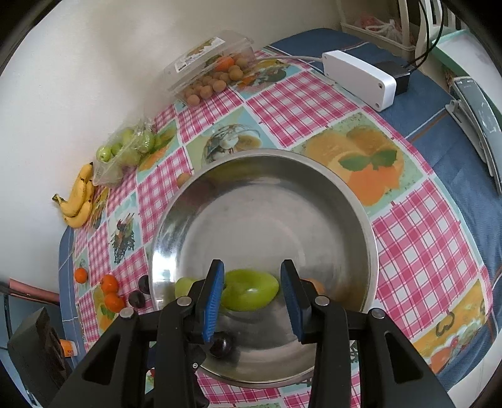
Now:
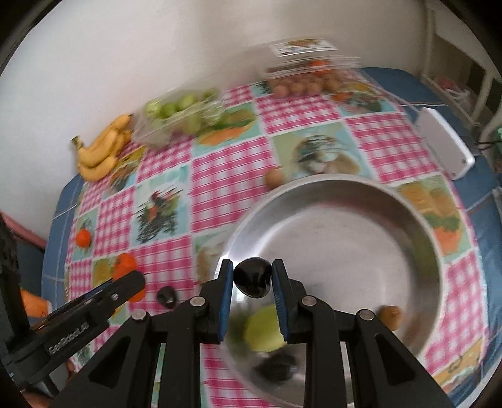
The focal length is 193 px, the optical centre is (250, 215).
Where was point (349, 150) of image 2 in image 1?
[249, 129]
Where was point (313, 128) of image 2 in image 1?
[218, 122]
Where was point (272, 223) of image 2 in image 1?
[188, 217]
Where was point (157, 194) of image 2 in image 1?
[120, 221]
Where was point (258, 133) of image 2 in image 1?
[177, 145]
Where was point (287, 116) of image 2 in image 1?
[199, 120]
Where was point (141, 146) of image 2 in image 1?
[105, 187]
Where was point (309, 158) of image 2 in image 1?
[215, 151]
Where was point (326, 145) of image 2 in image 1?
[228, 134]
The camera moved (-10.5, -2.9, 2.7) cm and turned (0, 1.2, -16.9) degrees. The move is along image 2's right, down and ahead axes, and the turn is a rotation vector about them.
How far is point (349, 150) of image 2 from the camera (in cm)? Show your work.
In image 1: (249, 129)
Lens distortion: too large to triangulate
Estimated depth: about 22.5 cm
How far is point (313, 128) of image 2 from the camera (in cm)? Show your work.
In image 1: (218, 122)
Lens distortion: too large to triangulate
Estimated depth: about 25.3 cm
